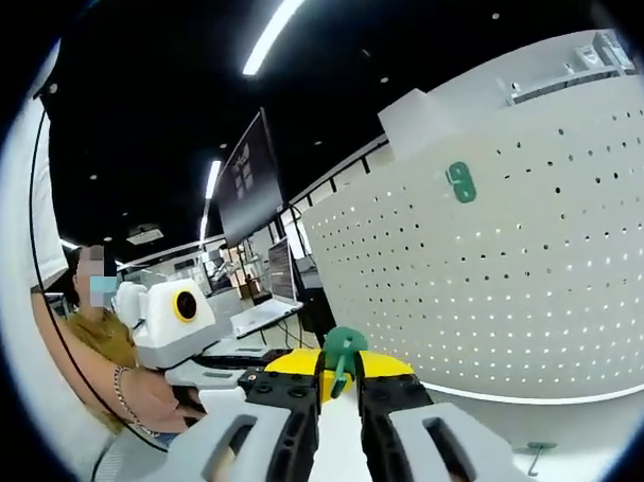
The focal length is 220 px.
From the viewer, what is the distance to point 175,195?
3.340m

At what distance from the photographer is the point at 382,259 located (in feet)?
1.081

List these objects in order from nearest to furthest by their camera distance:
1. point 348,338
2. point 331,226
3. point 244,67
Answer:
point 348,338
point 331,226
point 244,67

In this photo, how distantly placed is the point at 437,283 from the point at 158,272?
6162 millimetres

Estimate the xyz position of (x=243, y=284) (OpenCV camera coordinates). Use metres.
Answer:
(-1.673, 0.912, 4.506)

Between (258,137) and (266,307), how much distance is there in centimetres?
66.0

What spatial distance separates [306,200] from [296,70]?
3493 millimetres

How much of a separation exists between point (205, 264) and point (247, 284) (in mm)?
1374

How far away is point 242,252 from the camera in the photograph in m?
4.729

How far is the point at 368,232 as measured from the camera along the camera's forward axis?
0.340m

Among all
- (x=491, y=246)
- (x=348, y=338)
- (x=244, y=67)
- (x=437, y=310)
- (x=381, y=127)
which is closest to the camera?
(x=348, y=338)

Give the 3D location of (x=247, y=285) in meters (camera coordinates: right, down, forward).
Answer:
(-1.527, 0.902, 4.364)

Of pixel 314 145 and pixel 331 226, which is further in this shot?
pixel 314 145

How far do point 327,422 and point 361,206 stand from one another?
37.6cm

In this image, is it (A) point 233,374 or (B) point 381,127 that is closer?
(A) point 233,374

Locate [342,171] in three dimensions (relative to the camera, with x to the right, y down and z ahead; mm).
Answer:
(395, -1410, 4353)

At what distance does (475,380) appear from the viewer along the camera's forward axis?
22.1cm

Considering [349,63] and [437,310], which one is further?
[349,63]

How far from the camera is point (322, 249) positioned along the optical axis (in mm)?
458

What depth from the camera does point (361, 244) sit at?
14.16 inches

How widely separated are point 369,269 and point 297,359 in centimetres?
28.2

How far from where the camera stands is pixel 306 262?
13.137 ft

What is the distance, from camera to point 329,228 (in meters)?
0.418
